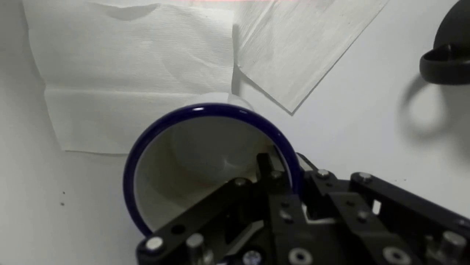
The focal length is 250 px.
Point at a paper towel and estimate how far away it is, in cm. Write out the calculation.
Pixel: (139, 59)
Edges: (42, 77), (232, 77)
Size in pixels = 232 - 42 = 190 px
True size ≈ 19.4 cm
Distance from the camera = focal length · true size / size in pixels = 250 · 19.4 / 190 = 25.5 cm
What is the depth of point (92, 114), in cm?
27.3
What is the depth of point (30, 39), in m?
0.244
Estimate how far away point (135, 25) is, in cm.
23.7
